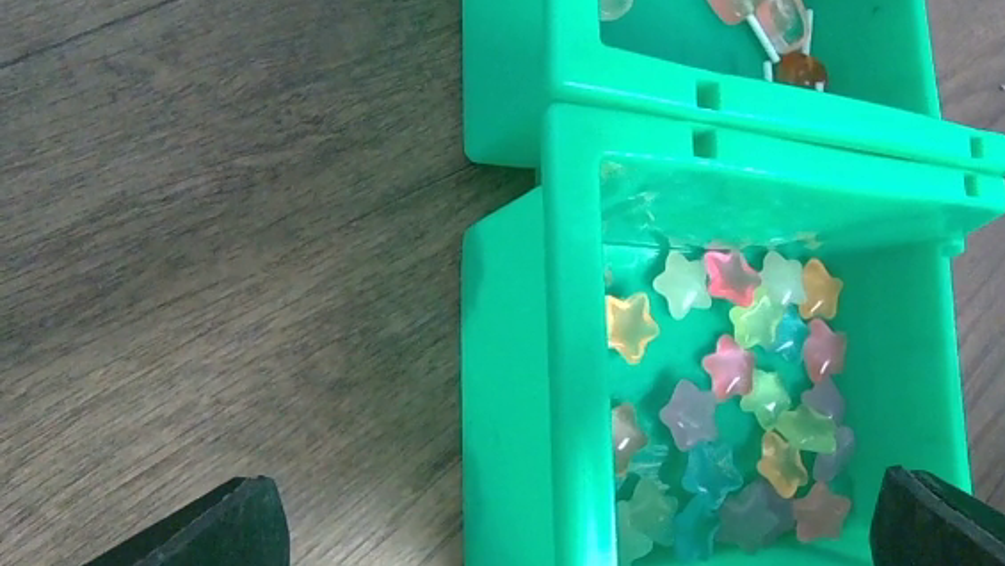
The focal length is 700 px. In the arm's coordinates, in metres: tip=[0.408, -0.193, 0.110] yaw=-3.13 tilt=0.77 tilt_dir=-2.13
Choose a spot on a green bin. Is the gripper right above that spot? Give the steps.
Green bin: pixel (637, 185)
Where the gripper would land: (402, 460)
Gap right in the picture ≈ 0.034 m
Gap up in the picture ≈ 0.061 m
Picture right, in the arm's axes = (cos(yaw), sin(yaw)) = (cos(-3.13), sin(-3.13)) = (-1.000, -0.012)
Picture up, in the arm's axes = (-sin(yaw), cos(yaw)) = (0.012, -1.000)
Move = gap right × picture right + gap up × picture up = 0.034 × (-1.000, -0.012) + 0.061 × (0.012, -1.000) = (-0.033, -0.061) m
New position = tip + move = (0.408, -0.193) + (-0.033, -0.061) = (0.375, -0.254) m
Distance to move = √((-0.033)² + (-0.061)²) = 0.069 m
Lined up (within 0.02 m)? 0.069 ≥ 0.02, so no
